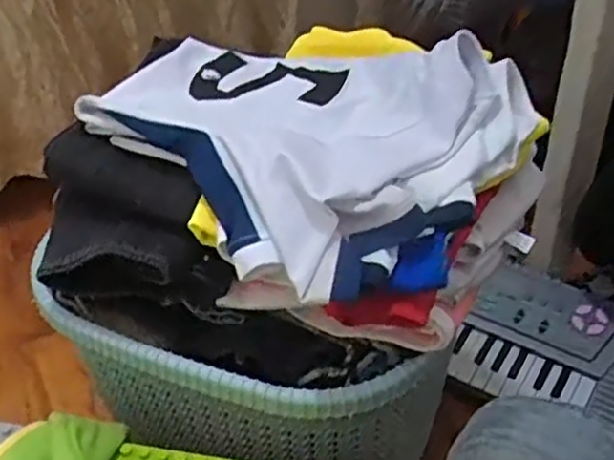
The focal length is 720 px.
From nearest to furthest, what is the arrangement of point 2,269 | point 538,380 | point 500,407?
point 500,407, point 538,380, point 2,269

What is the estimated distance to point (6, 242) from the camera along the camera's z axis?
4.101 feet

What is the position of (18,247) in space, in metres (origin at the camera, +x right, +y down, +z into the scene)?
(-0.516, 0.032, 1.253)

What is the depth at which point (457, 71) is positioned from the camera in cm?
57.5

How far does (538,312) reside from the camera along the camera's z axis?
3.252 ft

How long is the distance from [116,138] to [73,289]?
14.7 cm

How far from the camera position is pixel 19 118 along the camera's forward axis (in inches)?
46.19

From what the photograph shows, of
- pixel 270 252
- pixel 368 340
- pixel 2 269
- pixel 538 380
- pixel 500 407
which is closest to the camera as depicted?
pixel 500 407

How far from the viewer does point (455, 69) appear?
0.578 metres

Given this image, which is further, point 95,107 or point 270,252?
point 95,107

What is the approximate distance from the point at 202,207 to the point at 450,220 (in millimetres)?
182

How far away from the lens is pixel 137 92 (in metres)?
0.628

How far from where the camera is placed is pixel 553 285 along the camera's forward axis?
1.014 metres

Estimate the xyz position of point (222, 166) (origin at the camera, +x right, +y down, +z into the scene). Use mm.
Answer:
(-66, -49, 554)

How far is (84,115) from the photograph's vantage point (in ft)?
1.981

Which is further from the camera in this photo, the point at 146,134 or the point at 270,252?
the point at 146,134

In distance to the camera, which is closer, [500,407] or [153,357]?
[500,407]

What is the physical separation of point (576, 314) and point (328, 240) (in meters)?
0.593

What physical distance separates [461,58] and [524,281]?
0.526 metres

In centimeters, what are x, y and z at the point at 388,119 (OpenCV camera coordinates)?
(6.6, -9.1, 59.3)

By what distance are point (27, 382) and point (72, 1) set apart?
0.611 meters

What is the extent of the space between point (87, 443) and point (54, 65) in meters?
0.807

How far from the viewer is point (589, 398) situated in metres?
0.917
